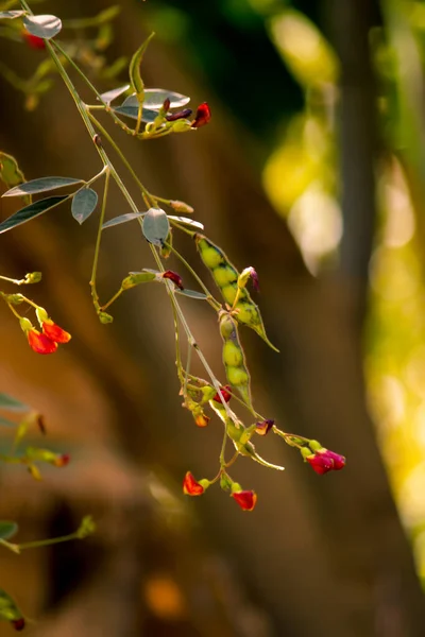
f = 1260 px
Operator: gripper aperture needed for the pigeon pea pod at pixel <231, 287>? Don't use digits.
Robot: one centimetre
Operator: Length of the thin stem at pixel <98, 242> (longest side)? Don't use digits.
Robot: six centimetres
Operator: Looking at this photo, what's the depth of the pigeon pea pod at pixel <231, 287>? Don't use digits.
Robot: fifty-seven centimetres
Operator: Say the depth of the thin stem at pixel <98, 242>. Don't use digits.
Robot: fifty-five centimetres
Operator: What does the pigeon pea pod at pixel <231, 287> measure lengthwise? Don't use digits.
Robot: six centimetres
